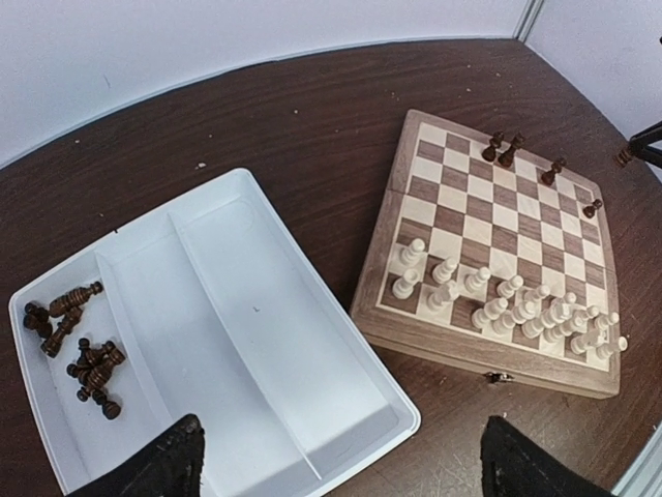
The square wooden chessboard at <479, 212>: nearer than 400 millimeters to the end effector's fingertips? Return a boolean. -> True
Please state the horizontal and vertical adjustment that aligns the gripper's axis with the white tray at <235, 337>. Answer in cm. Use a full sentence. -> To center the white tray at <235, 337> on the tool axis, the gripper moves 9.0 centimeters left and 8.6 centimeters down.
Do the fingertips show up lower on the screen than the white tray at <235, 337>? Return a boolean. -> True.
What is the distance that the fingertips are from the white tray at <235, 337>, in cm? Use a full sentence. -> The white tray at <235, 337> lies roughly 20.3 centimeters from the fingertips.
